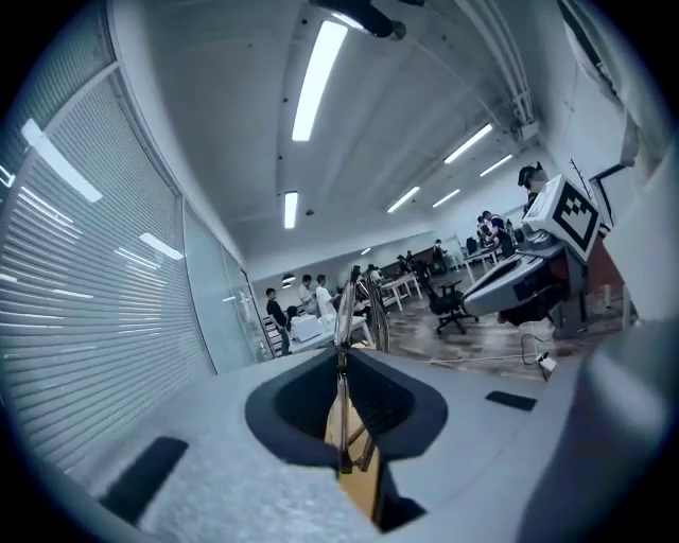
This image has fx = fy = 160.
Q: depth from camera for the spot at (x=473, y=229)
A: ~188.9 inches
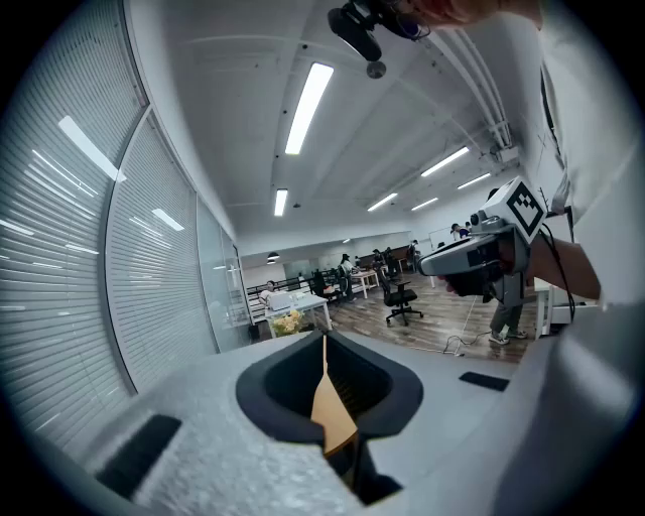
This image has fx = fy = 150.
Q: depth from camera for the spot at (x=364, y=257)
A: ~226.5 inches
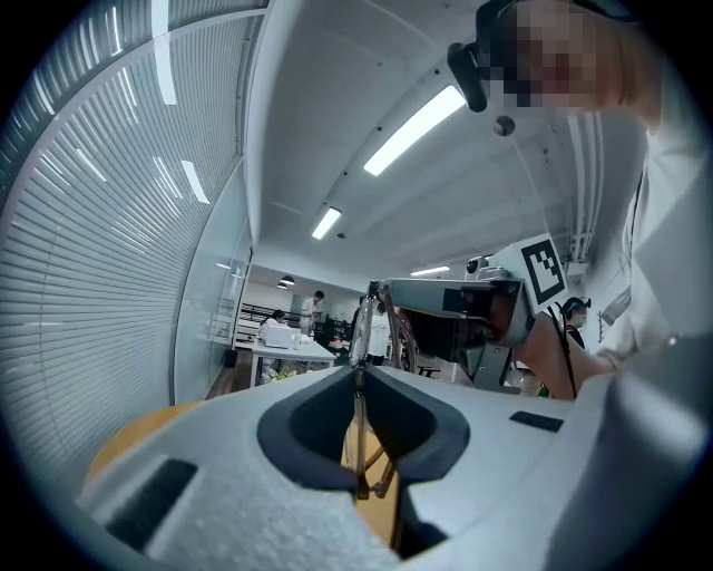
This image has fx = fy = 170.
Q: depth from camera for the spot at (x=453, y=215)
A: ~125.3 inches
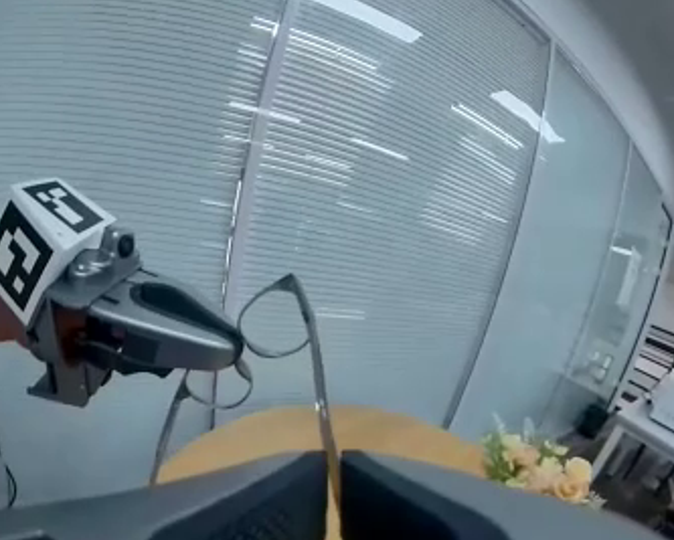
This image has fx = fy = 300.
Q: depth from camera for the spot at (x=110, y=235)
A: ~7.7 inches
